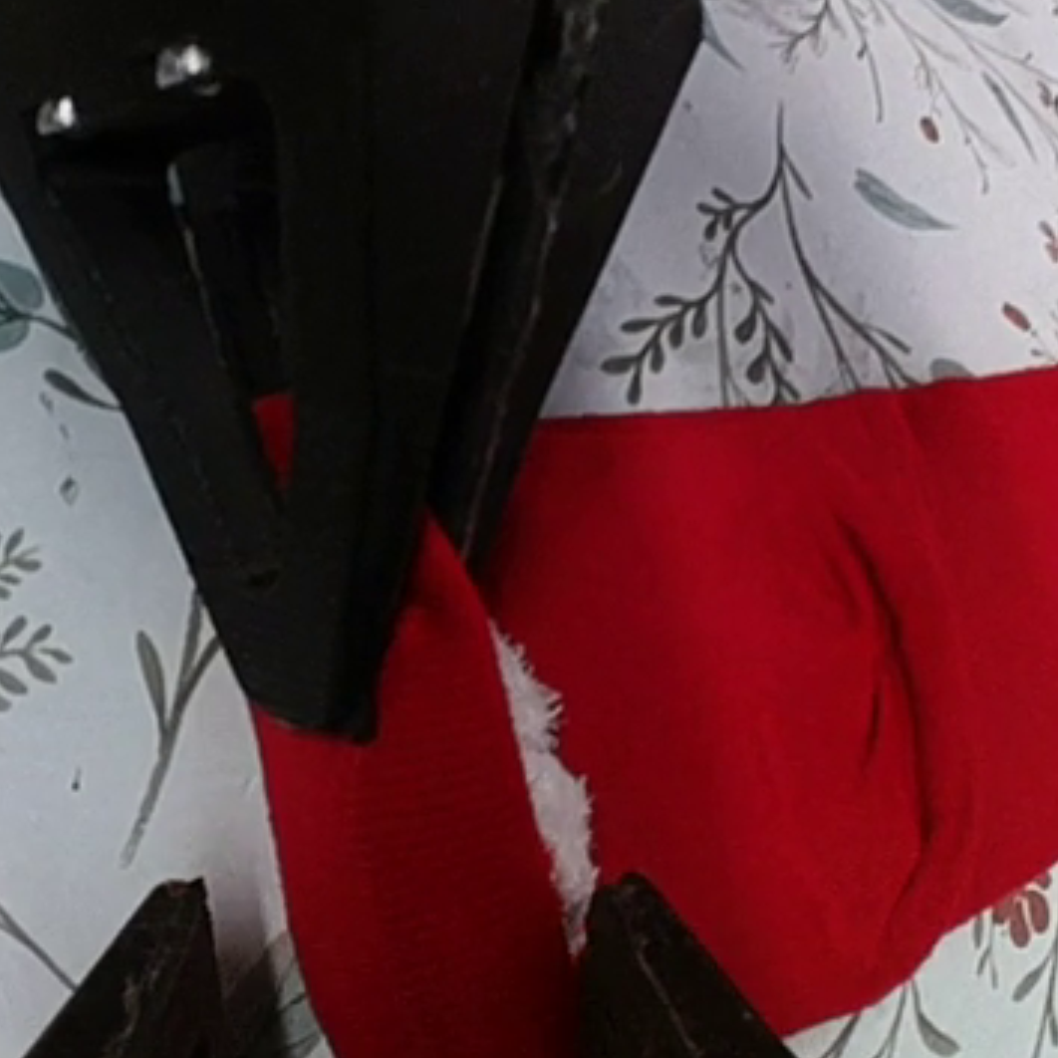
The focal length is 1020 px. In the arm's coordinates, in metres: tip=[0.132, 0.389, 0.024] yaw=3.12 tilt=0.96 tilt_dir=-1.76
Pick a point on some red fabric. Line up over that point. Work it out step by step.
Red fabric: pixel (877, 647)
Going straight down, the gripper lands at: (400, 920)
Offset right in the image ≈ 0.072 m
Offset up in the image ≈ 0.032 m
Image right, in the arm's axes = (cos(yaw), sin(yaw)) = (cos(3.12), sin(3.12)) = (-1.000, 0.022)
Image up, in the arm's axes = (-sin(yaw), cos(yaw)) = (-0.022, -1.000)
Move = offset right × image right + offset up × image up = 0.072 × (-1.000, 0.022) + 0.032 × (-0.022, -1.000) = (-0.073, -0.030) m
Target = tip + move = (0.132, 0.389) + (-0.073, -0.030) = (0.059, 0.359) m
Distance to move = √((-0.073)² + (-0.030)²) = 0.079 m
Lined up already (within 0.02 m)? 0.079 ≥ 0.02, so no
